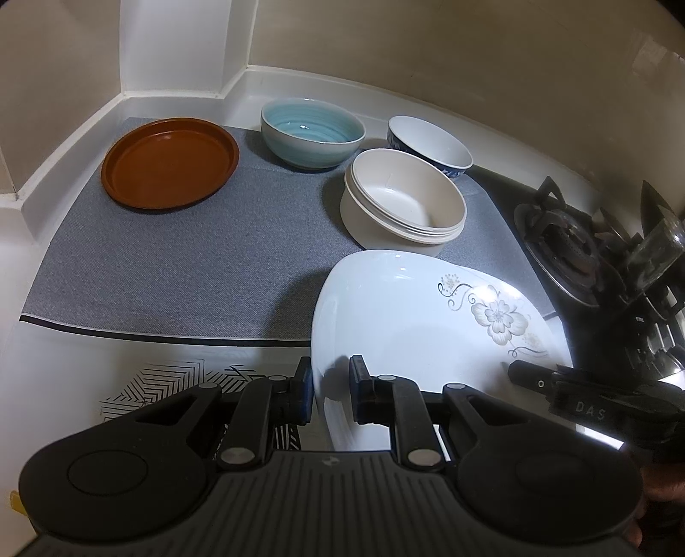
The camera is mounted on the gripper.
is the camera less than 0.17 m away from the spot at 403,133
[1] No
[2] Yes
1
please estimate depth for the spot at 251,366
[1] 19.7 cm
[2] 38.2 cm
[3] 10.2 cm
1
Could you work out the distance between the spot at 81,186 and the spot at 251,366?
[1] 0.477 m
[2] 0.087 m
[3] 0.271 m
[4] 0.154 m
3
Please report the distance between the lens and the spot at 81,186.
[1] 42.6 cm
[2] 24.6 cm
2
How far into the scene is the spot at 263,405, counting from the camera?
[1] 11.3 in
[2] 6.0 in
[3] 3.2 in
3
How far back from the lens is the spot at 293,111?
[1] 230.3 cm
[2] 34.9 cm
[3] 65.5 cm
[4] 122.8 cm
2
